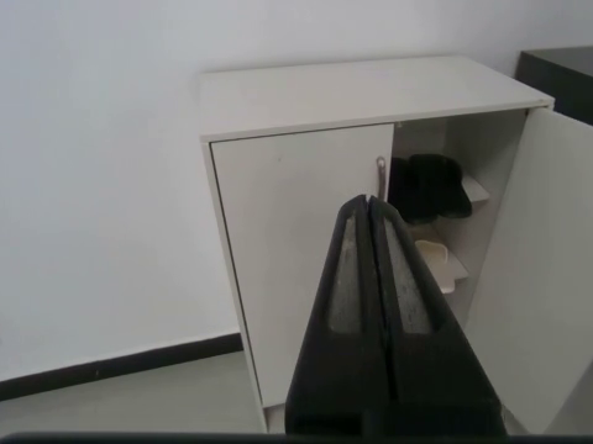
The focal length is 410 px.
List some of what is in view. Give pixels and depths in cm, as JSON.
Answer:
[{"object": "cabinet", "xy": [361, 100], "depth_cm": 62.1}]

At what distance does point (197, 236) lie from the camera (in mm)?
1006

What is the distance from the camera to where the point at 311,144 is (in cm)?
57.1

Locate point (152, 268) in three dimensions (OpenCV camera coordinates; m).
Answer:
(-0.351, 0.116, 1.036)

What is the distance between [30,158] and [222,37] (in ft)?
1.45

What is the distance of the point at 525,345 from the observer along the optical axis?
822 mm

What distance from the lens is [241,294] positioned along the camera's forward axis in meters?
0.70

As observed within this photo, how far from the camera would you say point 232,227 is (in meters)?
0.62

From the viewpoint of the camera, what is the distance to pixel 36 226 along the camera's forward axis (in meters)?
0.91

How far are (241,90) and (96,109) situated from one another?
0.31m

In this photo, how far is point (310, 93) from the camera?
0.65m

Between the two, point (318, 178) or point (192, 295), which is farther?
point (192, 295)

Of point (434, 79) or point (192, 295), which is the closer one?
point (434, 79)

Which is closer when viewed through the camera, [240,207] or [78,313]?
[240,207]

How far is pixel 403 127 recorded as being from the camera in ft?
3.04

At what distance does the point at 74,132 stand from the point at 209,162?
0.43 m

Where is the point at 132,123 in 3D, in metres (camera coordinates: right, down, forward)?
(-0.317, -0.192, 0.827)

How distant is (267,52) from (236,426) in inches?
36.55
